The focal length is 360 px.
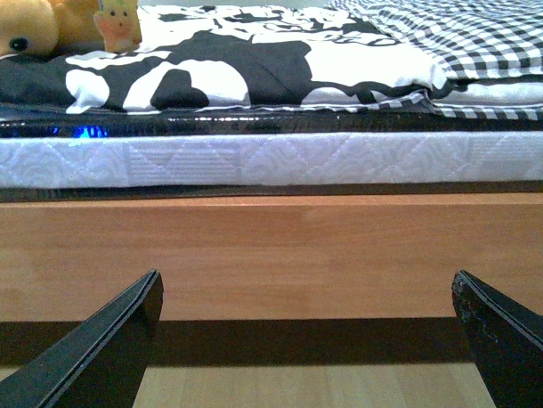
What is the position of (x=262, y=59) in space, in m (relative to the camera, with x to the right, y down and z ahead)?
(-0.010, -0.151, 0.369)

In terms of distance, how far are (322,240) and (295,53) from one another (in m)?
0.203

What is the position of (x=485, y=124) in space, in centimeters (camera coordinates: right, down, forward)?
(21.0, -7.8, 34.3)

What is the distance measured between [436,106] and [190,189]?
0.848ft

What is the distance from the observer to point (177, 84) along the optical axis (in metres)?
0.342

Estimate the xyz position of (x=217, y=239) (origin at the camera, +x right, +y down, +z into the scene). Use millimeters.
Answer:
(-55, 36, 365)

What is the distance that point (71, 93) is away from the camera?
339 mm

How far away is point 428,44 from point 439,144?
0.692 feet

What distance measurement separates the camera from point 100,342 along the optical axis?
0.232ft

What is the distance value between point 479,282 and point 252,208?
0.882ft

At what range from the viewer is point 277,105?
1.132 feet

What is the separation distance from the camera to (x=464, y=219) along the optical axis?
0.360m

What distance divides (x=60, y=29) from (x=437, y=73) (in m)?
0.412

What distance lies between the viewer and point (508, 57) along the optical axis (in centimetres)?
35.2

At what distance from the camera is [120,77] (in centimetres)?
35.4

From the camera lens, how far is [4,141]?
0.327m

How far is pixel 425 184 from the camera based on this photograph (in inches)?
14.60

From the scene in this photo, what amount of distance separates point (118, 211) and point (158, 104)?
0.110m
